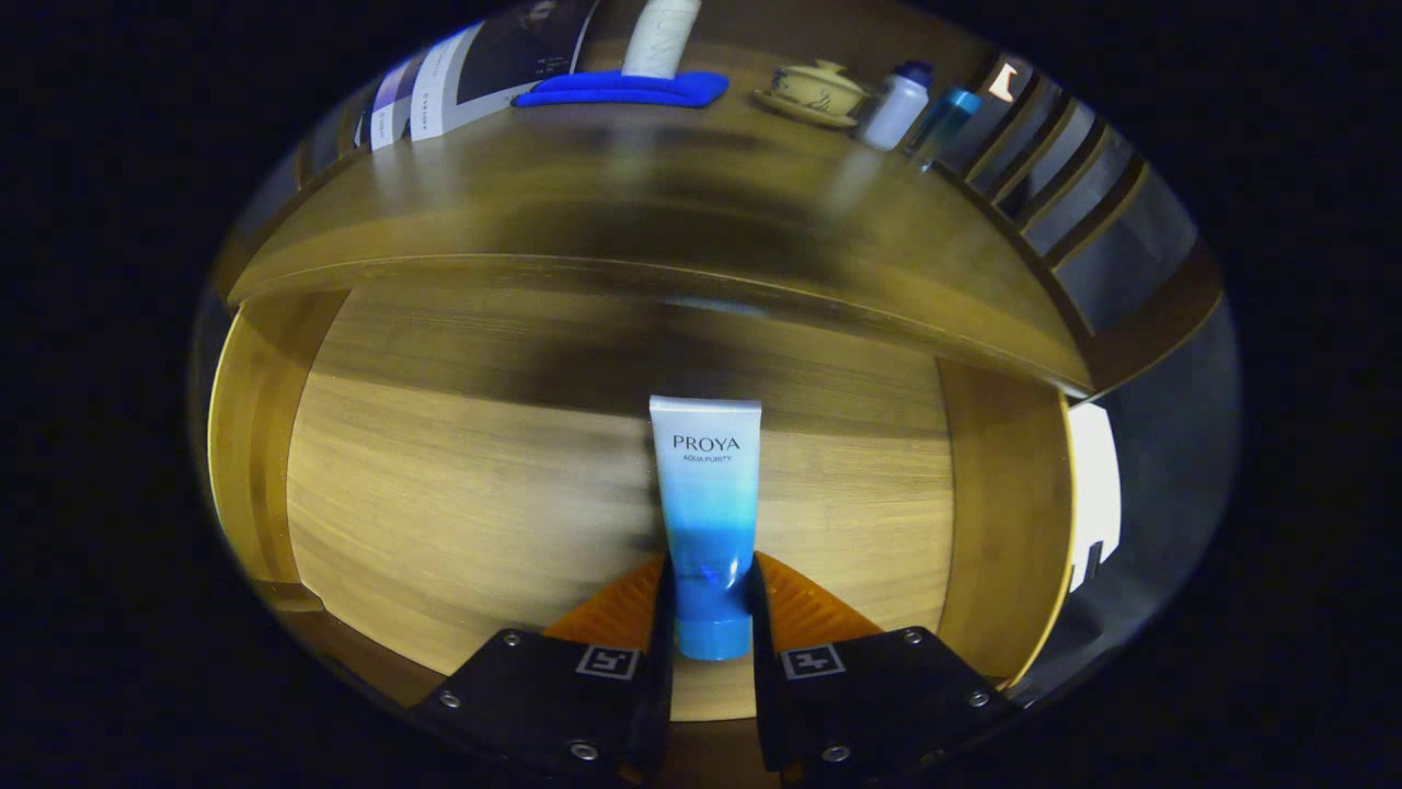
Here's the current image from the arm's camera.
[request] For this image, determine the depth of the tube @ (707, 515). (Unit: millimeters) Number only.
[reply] 119
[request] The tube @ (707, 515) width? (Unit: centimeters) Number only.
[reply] 3.3
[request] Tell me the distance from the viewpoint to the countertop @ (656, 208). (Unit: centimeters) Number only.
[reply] 9.2
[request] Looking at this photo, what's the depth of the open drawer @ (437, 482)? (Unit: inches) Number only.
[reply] 6.0
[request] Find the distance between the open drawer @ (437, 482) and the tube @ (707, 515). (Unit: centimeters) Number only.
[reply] 15.5
